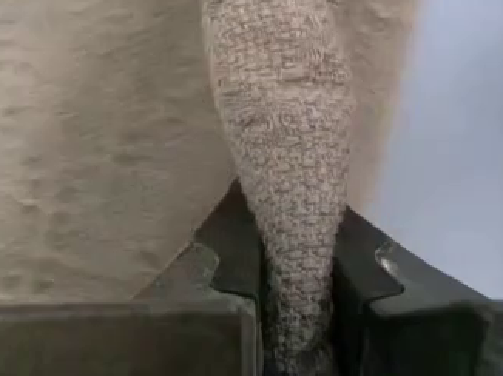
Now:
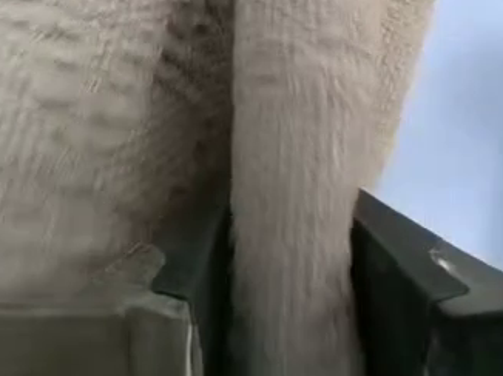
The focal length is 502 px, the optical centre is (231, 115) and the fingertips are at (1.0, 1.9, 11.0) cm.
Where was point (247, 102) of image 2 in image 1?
[235, 142]
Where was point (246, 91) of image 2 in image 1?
[231, 132]
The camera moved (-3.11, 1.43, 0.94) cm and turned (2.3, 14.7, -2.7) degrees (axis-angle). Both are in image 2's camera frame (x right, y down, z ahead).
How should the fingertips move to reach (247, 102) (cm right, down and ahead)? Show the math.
In image 1: (235, 142)
Lens distortion: small
Corrected for the turn = (235, 142) rotated by (-2.3, -14.7, 2.7) degrees = (102, 161)
Shift in x = 102 − 247 = -145 px
Pixels from centre = 102 − 231 = -129 px
Depth = (focal length × move right − pixels from centre × move ahead) ÷ shift = (502 × (-3.11) − (-129) × 0.94) ÷ (-145) = (-1561.22 − (-121.26)) ÷ (-145) = -1439.96 ÷ (-145) = 9.9 cm
Right of the camera = (x − centre x) × depth ÷ focal length = (247 − 231) × 9.9 ÷ 502 = 0.3 cm
Down from the camera = (y − centre y) × depth ÷ focal length = (102 − 115) × 9.9 ÷ 502 = -0.3 cm
From the fingertips = (right, down, depth) − fingertips = (0.3, -0.3, 9.9) − (1.0, 1.9, 11.0) = (-0.7, -2.2, -1.1) cm
Between the fingers? no
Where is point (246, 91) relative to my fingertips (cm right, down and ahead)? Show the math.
In image 1: (231, 132)
Lens distortion: small
Corrected for the turn = (231, 132) rotated by (-2.3, -14.7, 2.7) degrees = (98, 150)
Shift in x = 98 − 246 = -148 px
Pixels from centre = 98 − 231 = -133 px
Depth = (focal length × move right − pixels from centre × move ahead) ÷ shift = (502 × (-3.11) − (-133) × 0.94) ÷ (-148) = (-1561.22 − (-125.02)) ÷ (-148) = -1436.2 ÷ (-148) = 9.7 cm
Right of the camera = (x − centre x) × depth ÷ focal length = (246 − 231) × 9.7 ÷ 502 = 0.3 cm
Down from the camera = (y − centre y) × depth ÷ focal length = (91 − 115) × 9.7 ÷ 502 = -0.5 cm
From the fingertips = (right, down, depth) − fingertips = (0.3, -0.5, 9.7) − (1.0, 1.9, 11.0) = (-0.7, -2.4, -1.3) cm
Between the fingers? no
